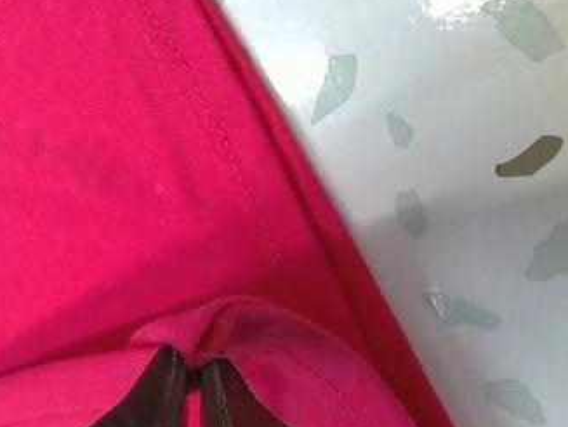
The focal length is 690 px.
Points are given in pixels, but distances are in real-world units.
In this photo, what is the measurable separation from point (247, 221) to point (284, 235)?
0.034 ft

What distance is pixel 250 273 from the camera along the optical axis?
0.616 ft

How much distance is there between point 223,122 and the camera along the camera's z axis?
0.178 m

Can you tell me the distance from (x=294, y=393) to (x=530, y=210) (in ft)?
0.241

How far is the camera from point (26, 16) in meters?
0.192

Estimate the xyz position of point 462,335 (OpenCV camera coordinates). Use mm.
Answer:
(43, 30, 171)

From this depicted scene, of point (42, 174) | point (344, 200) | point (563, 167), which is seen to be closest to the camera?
point (563, 167)

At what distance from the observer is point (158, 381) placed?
11.4 centimetres

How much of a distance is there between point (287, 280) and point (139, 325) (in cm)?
5.5

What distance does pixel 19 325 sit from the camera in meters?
0.231

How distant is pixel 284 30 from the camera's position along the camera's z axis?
16.8 cm

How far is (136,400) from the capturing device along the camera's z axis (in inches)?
4.06

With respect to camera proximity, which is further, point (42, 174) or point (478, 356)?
point (42, 174)

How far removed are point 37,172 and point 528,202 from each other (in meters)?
0.137

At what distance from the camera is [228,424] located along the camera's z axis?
0.096 m

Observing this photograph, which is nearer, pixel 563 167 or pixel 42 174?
pixel 563 167

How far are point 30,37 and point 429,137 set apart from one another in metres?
0.115

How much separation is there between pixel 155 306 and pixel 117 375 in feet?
0.128

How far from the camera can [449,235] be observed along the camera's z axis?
16.6cm

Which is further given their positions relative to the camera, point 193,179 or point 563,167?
point 193,179

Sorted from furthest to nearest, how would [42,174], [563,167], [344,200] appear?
[42,174], [344,200], [563,167]

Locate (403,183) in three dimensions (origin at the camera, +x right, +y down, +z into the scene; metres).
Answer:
(0.028, -0.007, 0.166)

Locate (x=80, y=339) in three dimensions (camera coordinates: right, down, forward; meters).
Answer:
(-0.068, 0.042, 0.222)
